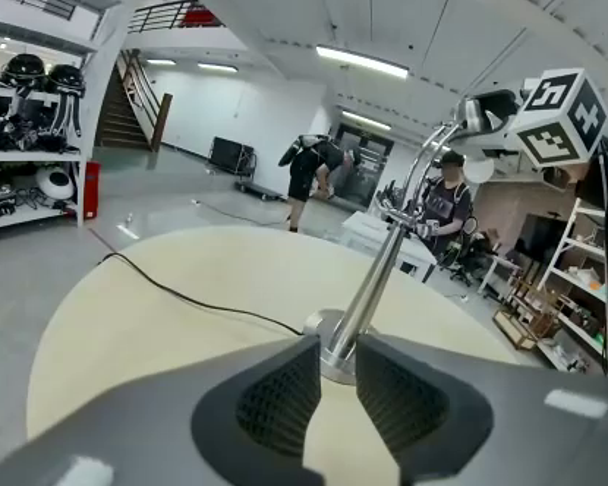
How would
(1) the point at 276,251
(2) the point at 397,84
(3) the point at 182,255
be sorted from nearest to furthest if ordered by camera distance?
(3) the point at 182,255
(1) the point at 276,251
(2) the point at 397,84

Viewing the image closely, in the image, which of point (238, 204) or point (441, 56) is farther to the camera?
point (238, 204)

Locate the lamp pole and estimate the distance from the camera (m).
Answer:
(374,283), 0.307 m

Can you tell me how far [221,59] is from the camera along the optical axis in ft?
13.848

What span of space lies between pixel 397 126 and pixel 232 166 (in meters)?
3.904

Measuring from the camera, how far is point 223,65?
13.815 feet

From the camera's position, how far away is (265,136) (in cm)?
473.8

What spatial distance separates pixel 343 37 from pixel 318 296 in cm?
347.9

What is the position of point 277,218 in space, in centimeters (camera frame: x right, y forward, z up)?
(-46.6, 387.9, 42.2)

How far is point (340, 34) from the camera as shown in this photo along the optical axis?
2.221 meters

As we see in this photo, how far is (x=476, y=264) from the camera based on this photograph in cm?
358.2

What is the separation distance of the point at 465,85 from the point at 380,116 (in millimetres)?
2404

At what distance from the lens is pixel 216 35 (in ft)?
10.890

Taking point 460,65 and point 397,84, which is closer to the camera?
point 460,65

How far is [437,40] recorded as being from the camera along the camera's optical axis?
1.638 metres

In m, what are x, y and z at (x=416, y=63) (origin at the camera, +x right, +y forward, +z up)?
(1.520, 2.295, 2.552)

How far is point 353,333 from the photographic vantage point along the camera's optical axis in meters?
0.328

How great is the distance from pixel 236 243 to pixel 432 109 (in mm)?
4650
